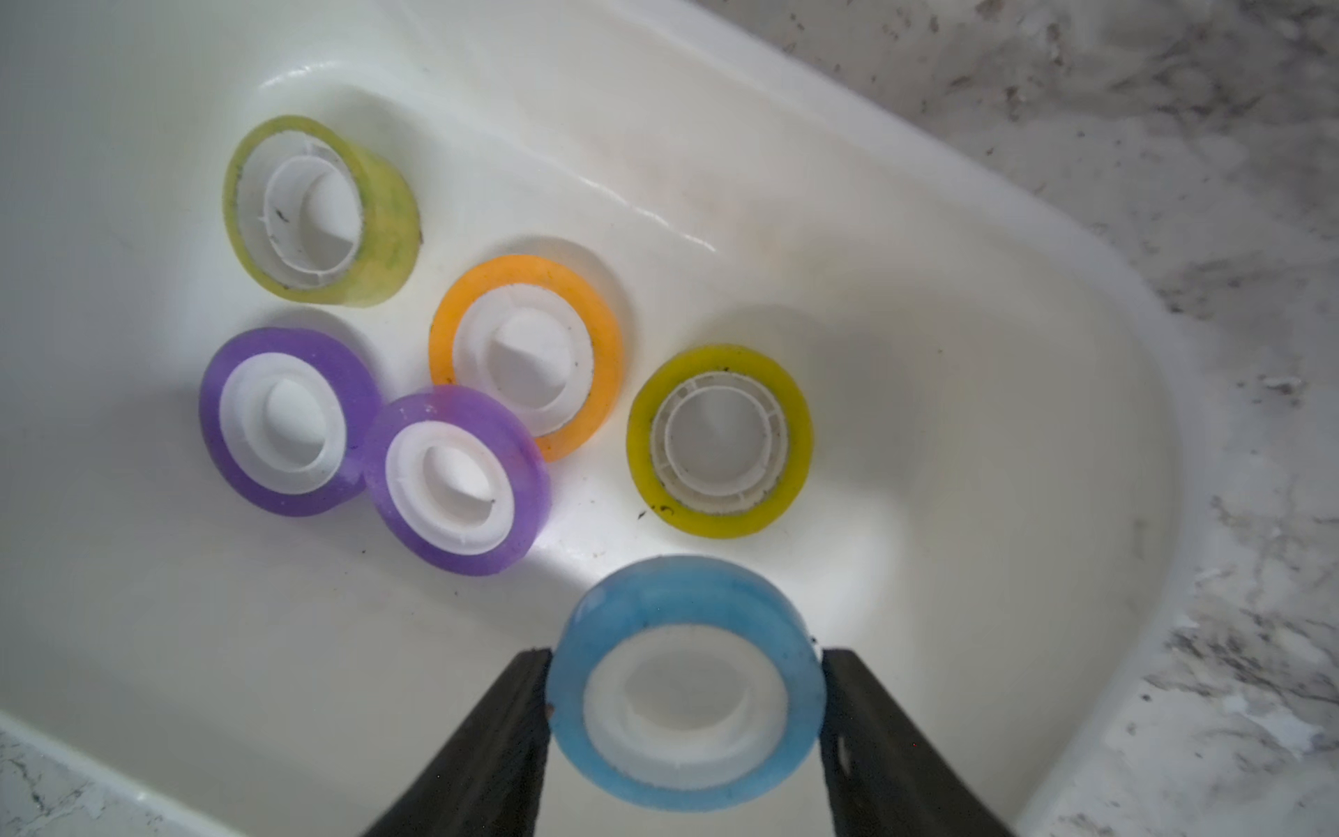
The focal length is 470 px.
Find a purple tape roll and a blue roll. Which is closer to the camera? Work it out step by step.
Purple tape roll: at (290, 399), depth ≈ 14.6 cm
Blue roll: at (667, 617), depth ≈ 7.8 cm
Comparison: 7.8 < 14.6
Closer to the camera: blue roll
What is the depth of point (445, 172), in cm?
13.0
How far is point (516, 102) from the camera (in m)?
0.117
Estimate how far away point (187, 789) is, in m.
0.093
